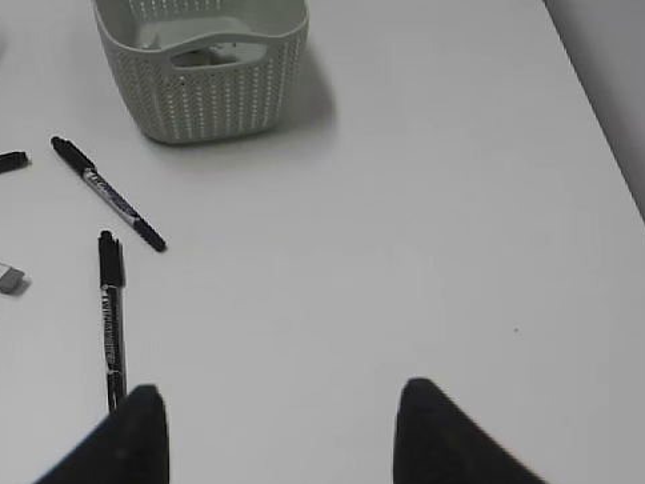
How far is the pen located at (112, 314) in front of your fingers, counting only the direction they point? I need it in cm.
Roughly 27.0 centimetres.

Left or right of the gripper: the pen located at (112, 314)?
I'm going with left.

